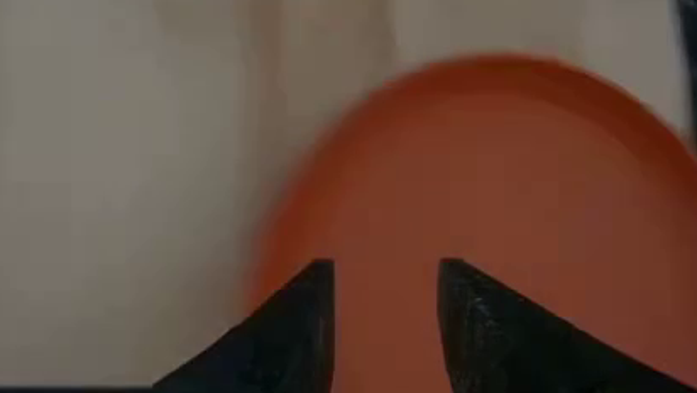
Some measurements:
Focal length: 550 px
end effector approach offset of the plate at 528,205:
102mm
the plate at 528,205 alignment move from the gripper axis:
Right 60mm, down 22mm
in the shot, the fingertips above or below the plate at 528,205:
Below
